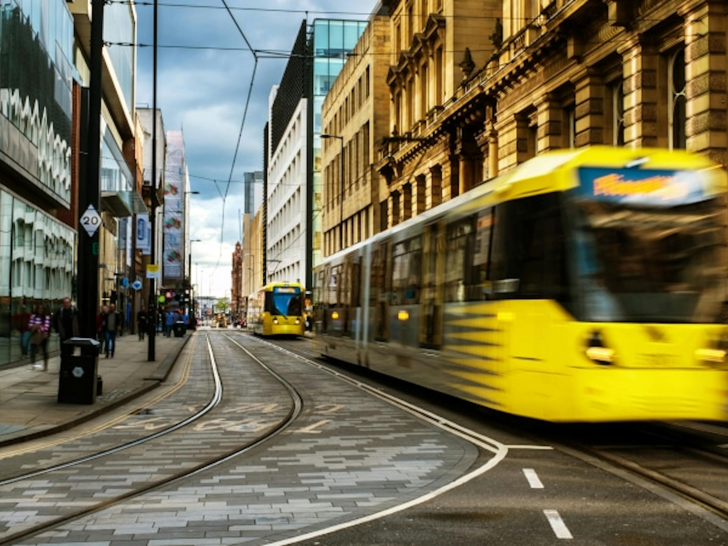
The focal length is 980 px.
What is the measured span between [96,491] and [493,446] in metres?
4.60

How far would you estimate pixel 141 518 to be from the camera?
727 centimetres

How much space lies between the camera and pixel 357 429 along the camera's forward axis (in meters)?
13.0

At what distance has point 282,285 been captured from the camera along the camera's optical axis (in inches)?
2087

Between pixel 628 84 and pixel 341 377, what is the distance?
404 inches

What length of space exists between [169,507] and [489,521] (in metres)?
2.49

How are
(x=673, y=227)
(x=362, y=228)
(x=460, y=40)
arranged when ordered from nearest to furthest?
(x=673, y=227) → (x=460, y=40) → (x=362, y=228)

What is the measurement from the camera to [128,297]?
240 ft

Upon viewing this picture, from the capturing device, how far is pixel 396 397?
18.1m

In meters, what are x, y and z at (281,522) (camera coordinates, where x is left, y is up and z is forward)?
(0.59, -1.79, 7.07)

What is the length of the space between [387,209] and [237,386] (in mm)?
36713

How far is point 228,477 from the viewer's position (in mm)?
9152

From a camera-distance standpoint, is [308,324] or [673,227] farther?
[308,324]

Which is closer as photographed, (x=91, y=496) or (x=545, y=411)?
(x=91, y=496)

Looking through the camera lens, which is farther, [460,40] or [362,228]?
[362,228]

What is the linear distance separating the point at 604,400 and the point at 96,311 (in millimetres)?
9521

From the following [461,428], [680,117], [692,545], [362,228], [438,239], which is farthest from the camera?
[362,228]

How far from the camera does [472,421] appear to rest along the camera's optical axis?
1398 cm

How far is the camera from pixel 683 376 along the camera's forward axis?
10.7 meters

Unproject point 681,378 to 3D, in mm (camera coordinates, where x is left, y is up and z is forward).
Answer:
(-3475, -1157, 10702)

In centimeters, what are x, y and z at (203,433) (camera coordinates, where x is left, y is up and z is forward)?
(208, -207, 1274)

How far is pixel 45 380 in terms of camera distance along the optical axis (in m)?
20.7

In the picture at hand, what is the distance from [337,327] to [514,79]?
1206 centimetres
